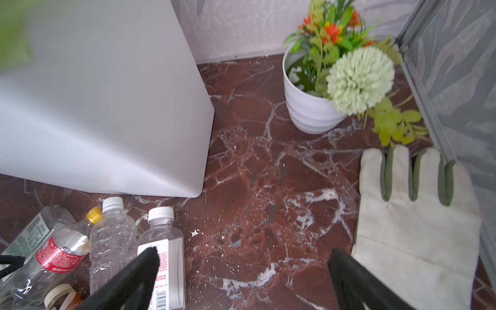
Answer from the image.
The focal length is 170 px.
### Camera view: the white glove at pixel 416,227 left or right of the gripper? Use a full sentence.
From the hand's current position, the white glove at pixel 416,227 is to the right.

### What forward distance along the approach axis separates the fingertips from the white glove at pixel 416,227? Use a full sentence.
In the gripper's forward direction, the gap from the tips to the white glove at pixel 416,227 measures 10.9 cm.

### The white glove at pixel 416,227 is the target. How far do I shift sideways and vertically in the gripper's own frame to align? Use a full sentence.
To center the white glove at pixel 416,227 on the tool axis, the gripper moves 24.4 cm to the right and 10.3 cm down.

